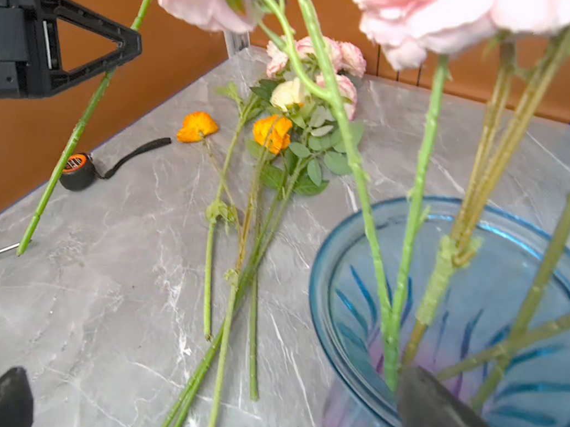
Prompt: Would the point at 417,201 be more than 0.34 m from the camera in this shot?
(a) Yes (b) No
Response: b

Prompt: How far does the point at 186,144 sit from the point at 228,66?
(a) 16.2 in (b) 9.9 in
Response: b

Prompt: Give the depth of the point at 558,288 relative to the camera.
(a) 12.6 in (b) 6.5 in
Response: b

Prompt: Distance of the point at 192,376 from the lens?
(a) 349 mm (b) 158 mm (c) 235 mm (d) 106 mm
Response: a

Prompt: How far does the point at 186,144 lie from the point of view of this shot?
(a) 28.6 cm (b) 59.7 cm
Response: b

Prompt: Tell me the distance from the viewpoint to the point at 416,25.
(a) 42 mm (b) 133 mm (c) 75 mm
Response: b

